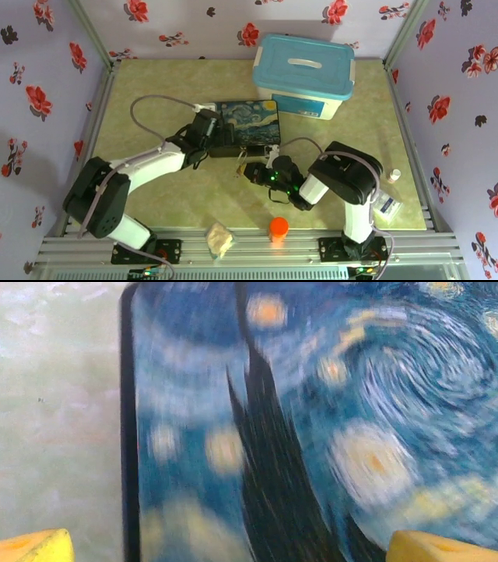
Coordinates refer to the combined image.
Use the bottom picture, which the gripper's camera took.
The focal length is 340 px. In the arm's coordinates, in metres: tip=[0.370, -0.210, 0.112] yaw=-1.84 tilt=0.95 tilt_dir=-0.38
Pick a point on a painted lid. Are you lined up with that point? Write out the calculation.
Painted lid: pixel (294, 430)
Where the gripper would land if lowered straight down: (223, 530)
Offset right in the picture ~ 0.025 m
Offset up in the picture ~ 0.035 m
Picture right, in the arm's axes = (cos(yaw), sin(yaw)) = (cos(-1.84), sin(-1.84)) = (-0.266, -0.964)
Picture up, in the arm's axes = (-sin(yaw), cos(yaw)) = (0.964, -0.266)
Move = offset right * picture right + offset up * picture up = 0.025 * (-0.266, -0.964) + 0.035 * (0.964, -0.266) = (0.027, -0.033) m
Goal = tip + move = (0.370, -0.210) + (0.027, -0.033) = (0.397, -0.243) m
Length of the move = sqrt(0.027**2 + (-0.033)**2) = 0.043 m
Lined up (within 0.02 m)? 0.043 >= 0.02, so no
